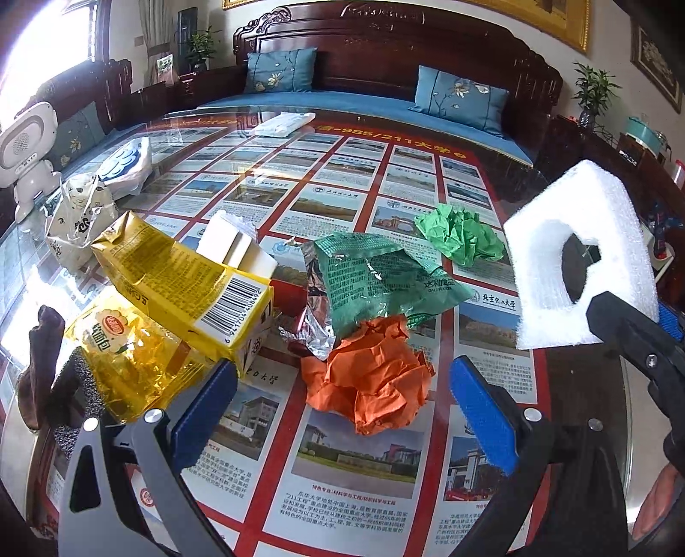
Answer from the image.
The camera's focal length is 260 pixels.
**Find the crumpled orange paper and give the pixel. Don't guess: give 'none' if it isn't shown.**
x=368, y=381

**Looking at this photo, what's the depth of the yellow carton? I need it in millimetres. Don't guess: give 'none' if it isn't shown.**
It's about 112 mm away.

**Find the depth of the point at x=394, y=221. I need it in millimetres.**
It's roughly 250 mm from the lens.

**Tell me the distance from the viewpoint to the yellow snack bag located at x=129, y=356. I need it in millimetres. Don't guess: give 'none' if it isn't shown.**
Somewhere near 111 mm.

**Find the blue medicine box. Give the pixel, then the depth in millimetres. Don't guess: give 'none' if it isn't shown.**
none

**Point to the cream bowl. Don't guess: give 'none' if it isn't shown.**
none

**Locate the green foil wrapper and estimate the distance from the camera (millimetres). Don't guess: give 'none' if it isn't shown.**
x=377, y=274, 129 mm

